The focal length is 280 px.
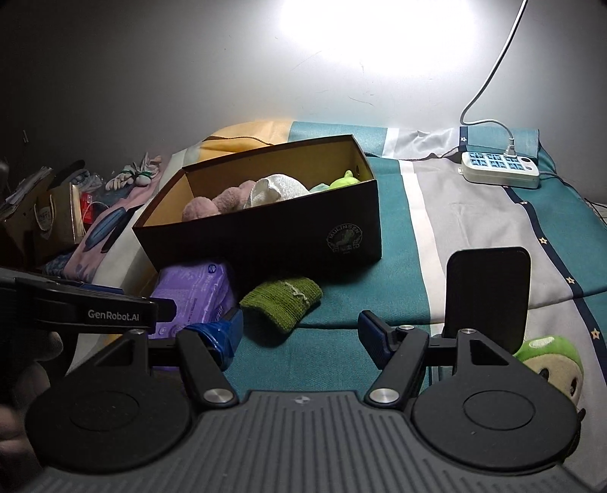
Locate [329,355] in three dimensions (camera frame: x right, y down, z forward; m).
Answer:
(0.025, 0.108, 0.263)

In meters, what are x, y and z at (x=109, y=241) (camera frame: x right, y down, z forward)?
(-0.477, -0.009, 0.579)

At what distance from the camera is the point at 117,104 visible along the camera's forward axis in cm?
72.9

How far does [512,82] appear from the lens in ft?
1.514

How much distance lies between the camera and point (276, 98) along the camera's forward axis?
0.650 meters

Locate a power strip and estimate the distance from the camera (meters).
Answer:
(501, 170), 0.427 meters

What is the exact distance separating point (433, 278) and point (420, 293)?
3.1 cm

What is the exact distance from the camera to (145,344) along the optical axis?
0.075m

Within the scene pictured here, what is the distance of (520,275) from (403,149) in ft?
1.698

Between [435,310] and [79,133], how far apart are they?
1318 mm

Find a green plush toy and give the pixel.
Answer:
[550, 360]

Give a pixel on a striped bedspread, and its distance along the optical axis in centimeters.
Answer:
(467, 227), 36.4 centimeters

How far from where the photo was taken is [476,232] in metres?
0.354

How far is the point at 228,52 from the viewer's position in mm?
591

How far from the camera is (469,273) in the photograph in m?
0.171

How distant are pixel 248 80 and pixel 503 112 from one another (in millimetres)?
655

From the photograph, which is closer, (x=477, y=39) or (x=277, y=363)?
(x=277, y=363)

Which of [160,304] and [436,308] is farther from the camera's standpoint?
[436,308]

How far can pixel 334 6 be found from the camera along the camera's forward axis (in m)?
0.476
